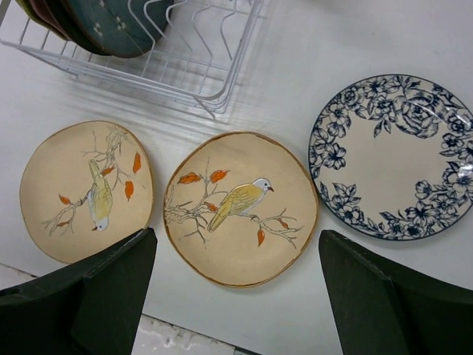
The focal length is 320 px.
> What's the left-right separation from the fingertips to the dish rack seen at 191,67?
The left/right displacement of the dish rack relative to the tool tip is 6.8 centimeters to the left.
> What's the left-right separation from the fingertips to the bird-print bowl seen at 241,202?
The left/right displacement of the bird-print bowl seen at 241,202 relative to the tool tip is 0.6 centimeters to the right.
> How much more forward travel do the fingers need to be level with the bird-print bowl seen at 241,202?
Looking down the gripper's axis, the fingertips are behind the bird-print bowl seen at 241,202 by 18.5 centimeters.
> 15 centimeters forward along the gripper axis — would that still leave it short of the dish rack? Return a boolean.
true
